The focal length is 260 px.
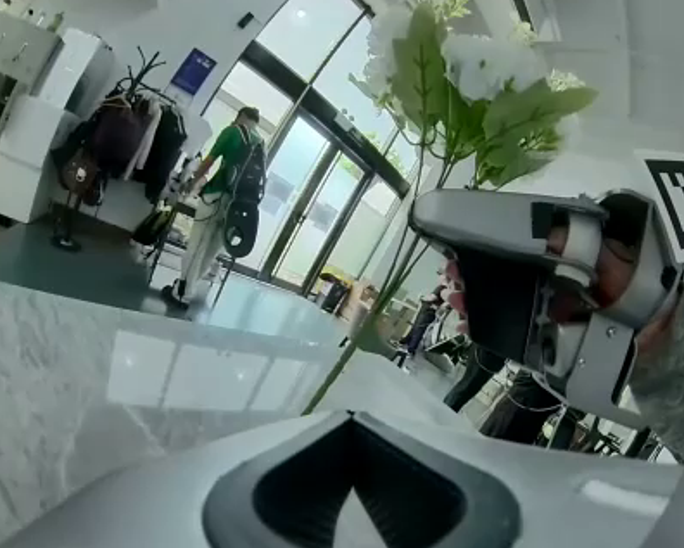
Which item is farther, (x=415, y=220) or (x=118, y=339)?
(x=118, y=339)

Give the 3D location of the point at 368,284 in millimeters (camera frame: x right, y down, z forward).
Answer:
(472, 183, 4555)

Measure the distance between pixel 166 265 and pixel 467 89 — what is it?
307.5 cm

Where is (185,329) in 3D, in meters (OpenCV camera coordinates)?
(-0.314, 0.109, 0.473)

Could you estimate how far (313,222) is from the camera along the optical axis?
4069 mm

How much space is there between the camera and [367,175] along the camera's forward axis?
13.967 ft

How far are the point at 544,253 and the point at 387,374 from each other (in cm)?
78.6

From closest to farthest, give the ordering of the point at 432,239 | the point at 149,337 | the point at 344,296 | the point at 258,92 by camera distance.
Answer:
the point at 432,239 < the point at 149,337 < the point at 258,92 < the point at 344,296

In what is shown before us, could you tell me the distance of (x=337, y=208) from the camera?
4.220 m

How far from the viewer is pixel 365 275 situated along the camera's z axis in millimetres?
4952

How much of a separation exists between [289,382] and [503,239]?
0.486 meters

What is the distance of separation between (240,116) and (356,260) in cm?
332.6

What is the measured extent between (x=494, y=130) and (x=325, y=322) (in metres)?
3.785

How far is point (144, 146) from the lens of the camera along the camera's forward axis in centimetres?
192.6

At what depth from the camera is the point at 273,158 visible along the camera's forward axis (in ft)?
11.039

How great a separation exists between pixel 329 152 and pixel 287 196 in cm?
92.0

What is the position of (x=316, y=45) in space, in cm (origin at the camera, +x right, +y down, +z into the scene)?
(-36.1, -316.6, 296.2)

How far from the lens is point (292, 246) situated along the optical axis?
13.201ft

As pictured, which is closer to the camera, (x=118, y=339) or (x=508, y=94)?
(x=508, y=94)

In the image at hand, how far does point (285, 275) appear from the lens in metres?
4.140

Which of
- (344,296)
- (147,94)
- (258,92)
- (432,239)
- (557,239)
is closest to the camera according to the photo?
(557,239)

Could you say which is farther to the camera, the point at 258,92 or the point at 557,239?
the point at 258,92

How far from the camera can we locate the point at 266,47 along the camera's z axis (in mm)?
2666
